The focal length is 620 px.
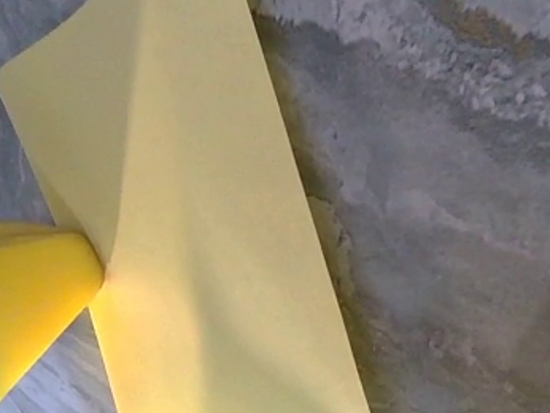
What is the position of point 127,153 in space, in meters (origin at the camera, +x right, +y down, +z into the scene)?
(-0.030, -0.011, 0.132)

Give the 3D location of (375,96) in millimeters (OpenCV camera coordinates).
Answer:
(14, -15, 84)

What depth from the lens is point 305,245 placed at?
0.102m

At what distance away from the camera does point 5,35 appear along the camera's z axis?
6.30 inches

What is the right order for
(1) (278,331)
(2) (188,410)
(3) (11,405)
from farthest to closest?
1. (3) (11,405)
2. (2) (188,410)
3. (1) (278,331)

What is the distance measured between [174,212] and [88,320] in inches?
2.65

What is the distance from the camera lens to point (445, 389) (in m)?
0.089

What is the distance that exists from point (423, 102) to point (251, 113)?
3.3 cm

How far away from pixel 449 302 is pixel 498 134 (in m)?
0.025

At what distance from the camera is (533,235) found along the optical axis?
0.238 feet

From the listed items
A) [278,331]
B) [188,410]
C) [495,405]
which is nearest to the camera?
[495,405]

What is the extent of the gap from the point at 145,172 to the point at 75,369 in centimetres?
9.5

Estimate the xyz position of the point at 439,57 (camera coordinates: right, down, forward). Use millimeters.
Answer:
(20, -18, 75)

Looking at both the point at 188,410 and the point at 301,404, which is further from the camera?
the point at 188,410

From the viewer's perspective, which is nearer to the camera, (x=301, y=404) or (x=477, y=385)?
(x=477, y=385)

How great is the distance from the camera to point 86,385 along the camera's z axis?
193 mm

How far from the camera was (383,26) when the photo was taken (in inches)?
3.15

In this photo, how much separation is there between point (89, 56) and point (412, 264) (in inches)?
3.28

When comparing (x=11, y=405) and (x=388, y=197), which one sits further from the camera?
(x=11, y=405)

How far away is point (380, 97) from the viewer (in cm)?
8.3

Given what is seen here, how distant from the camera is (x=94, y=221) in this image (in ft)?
0.499

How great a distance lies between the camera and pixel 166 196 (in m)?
0.126

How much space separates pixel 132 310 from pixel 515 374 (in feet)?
0.320
